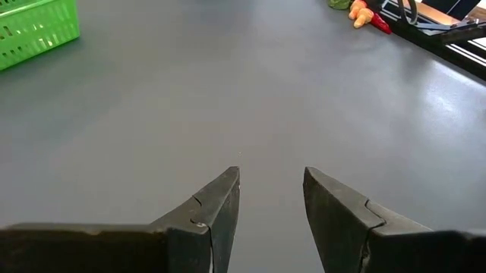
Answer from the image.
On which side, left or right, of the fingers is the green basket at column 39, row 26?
Left
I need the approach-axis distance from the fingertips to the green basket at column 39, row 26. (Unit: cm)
~17.6 cm
